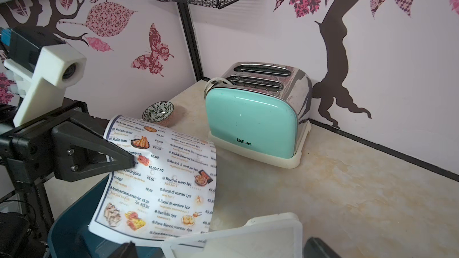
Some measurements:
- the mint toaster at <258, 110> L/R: right
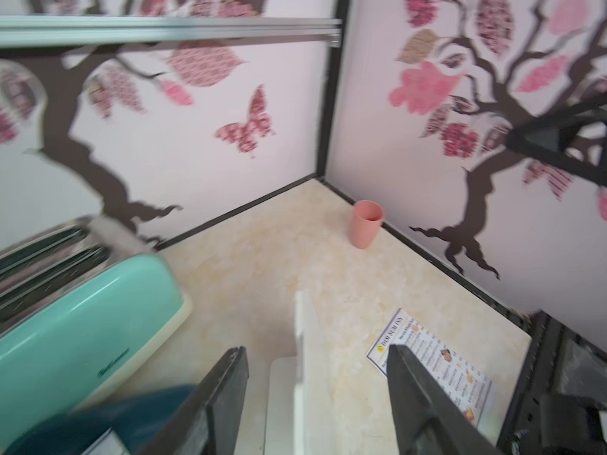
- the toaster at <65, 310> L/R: left
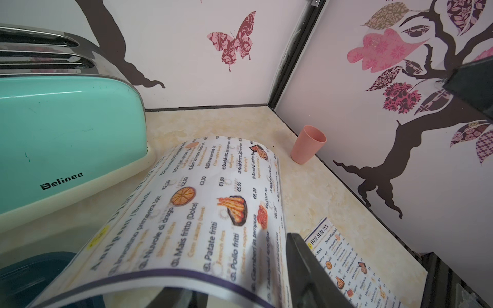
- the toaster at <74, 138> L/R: left
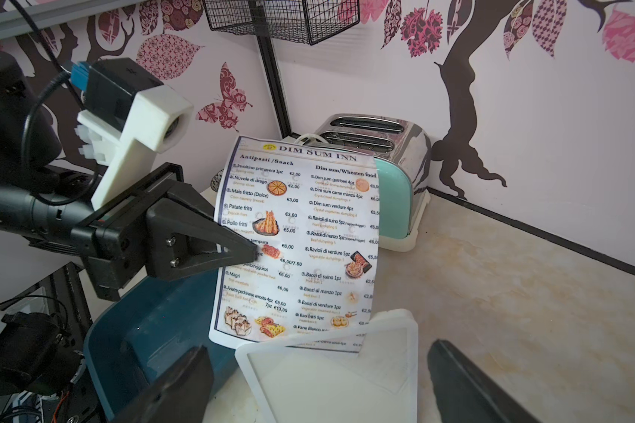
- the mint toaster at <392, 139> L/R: right
